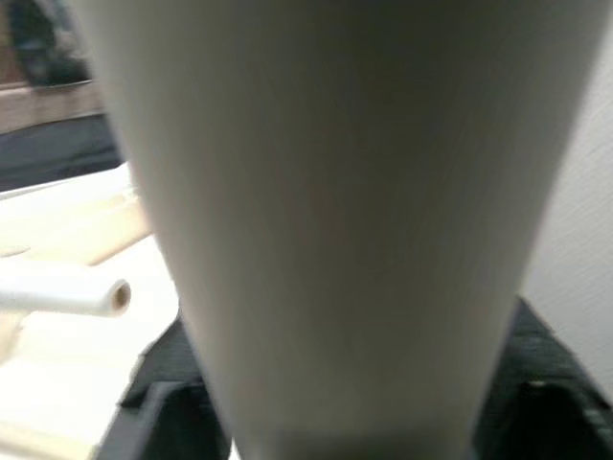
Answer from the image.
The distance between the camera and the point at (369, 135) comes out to 0.040 meters.
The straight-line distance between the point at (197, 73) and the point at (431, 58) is 0.023 meters.
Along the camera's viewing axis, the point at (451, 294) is 0.050 meters out.
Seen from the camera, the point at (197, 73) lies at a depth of 0.039 meters.
